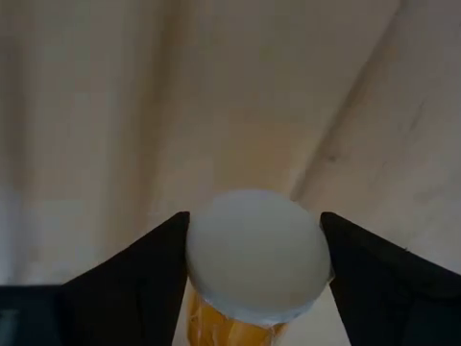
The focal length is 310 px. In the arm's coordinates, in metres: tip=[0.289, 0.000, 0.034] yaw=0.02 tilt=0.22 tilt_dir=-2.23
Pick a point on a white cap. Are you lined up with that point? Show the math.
White cap: at (257, 250)
Where the gripper would land: (259, 230)
Error right in the image ~ 0.000 m
Error up in the image ~ 0.007 m, after correcting for the viewing angle (in raw pixels, the point is below the landing spot)
Image right, in the arm's axes = (cos(yaw), sin(yaw)) = (cos(0.02), sin(0.02)) = (1.000, 0.020)
Image up, in the arm's axes = (-sin(yaw), cos(yaw)) = (-0.020, 1.000)
Move = error right * image right + error up * image up = 0.000 * (1.000, 0.020) + 0.007 * (-0.020, 1.000) = (0.000, 0.007) m
Target = tip + move = (0.289, 0.000) + (0.000, 0.007) = (0.289, 0.007) m
Distance to move = sqrt(0.000**2 + 0.007**2) = 0.007 m
Lined up (within 0.02 m)? 0.007 < 0.02, so yes
